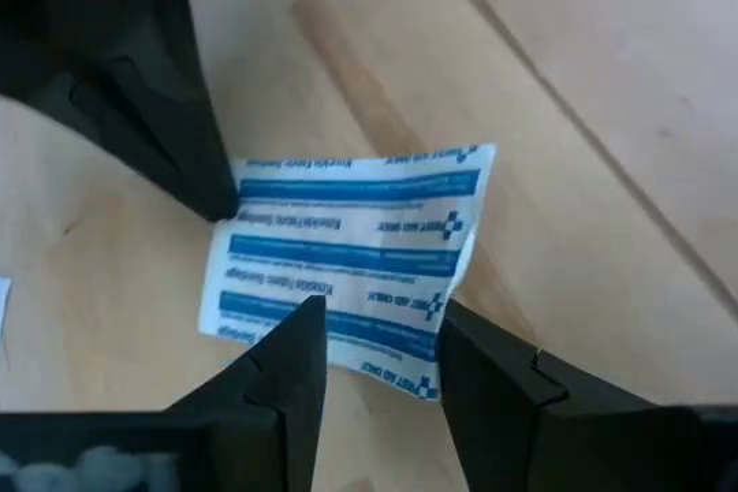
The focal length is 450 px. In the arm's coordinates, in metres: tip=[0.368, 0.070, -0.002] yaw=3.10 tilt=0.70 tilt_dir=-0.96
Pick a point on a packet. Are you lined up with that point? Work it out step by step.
Packet: at (346, 267)
Spot straight below the gripper: (394, 320)
Error right in the image ≈ -0.014 m
Error up in the image ≈ 0.014 m
Image right, in the arm's axes = (cos(yaw), sin(yaw)) = (cos(3.10), sin(3.10)) = (-0.999, 0.042)
Image up, in the arm's axes = (-sin(yaw), cos(yaw)) = (-0.042, -0.999)
Move = error right × image right + error up × image up = -0.014 × (-0.999, 0.042) + 0.014 × (-0.042, -0.999) = (0.013, -0.015) m
Goal = tip + move = (0.368, 0.070) + (0.013, -0.015) = (0.381, 0.055) m
Distance to move = √(0.013² + (-0.015)²) = 0.01985 m
Lined up (within 0.02 m)? 0.01985 < 0.02, so yes
